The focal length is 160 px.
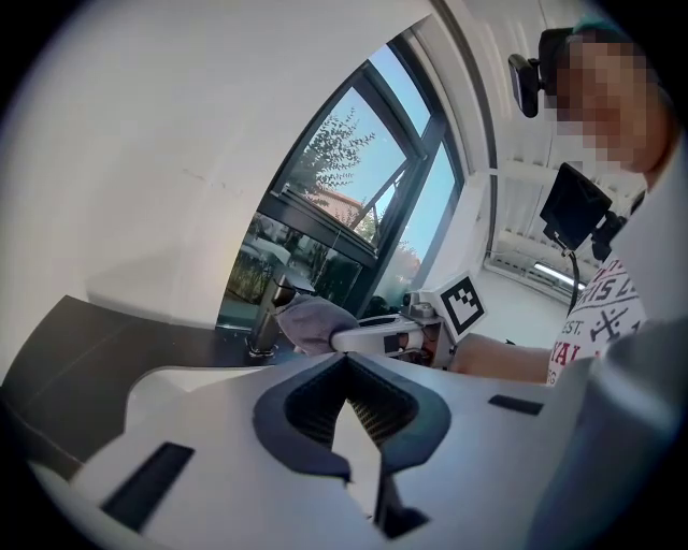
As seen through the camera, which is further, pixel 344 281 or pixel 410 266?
pixel 410 266

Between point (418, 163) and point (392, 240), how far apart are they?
1.969 feet

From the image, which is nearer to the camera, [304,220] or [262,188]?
[262,188]

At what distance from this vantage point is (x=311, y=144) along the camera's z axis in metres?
0.588

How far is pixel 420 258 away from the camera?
1.643 metres

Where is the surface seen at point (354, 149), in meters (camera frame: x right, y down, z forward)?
(0.050, -0.657, 0.730)

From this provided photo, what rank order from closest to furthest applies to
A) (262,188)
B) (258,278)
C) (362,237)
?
(262,188) → (258,278) → (362,237)

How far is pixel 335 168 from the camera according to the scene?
0.710 metres

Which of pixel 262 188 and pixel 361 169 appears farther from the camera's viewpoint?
pixel 361 169

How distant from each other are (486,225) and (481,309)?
3125 mm

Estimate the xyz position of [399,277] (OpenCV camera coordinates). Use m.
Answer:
(0.530, 0.028, 1.529)

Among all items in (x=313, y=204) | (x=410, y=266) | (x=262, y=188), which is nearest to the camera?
(x=262, y=188)

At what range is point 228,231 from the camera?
0.260 metres

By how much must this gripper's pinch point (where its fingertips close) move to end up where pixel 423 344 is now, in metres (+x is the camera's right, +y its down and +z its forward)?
(0.082, 0.026, 0.058)

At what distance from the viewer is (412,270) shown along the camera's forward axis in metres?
1.619

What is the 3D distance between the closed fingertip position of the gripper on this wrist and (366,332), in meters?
0.064

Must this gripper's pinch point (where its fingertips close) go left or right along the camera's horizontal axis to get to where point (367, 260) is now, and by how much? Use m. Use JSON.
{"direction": "right", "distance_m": 0.128}

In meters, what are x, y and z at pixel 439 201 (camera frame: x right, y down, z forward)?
(0.997, -0.778, 1.494)

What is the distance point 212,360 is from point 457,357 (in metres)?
0.378

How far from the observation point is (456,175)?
1552mm

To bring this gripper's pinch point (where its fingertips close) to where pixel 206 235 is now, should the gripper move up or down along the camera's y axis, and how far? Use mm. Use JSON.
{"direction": "up", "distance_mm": 124}

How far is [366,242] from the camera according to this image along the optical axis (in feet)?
2.944

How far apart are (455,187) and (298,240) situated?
7.052 ft

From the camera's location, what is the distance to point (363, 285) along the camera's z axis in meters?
1.052

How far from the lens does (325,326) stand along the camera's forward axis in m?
0.182

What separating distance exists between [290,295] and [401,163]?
1.176m

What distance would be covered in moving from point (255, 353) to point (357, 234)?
0.708m
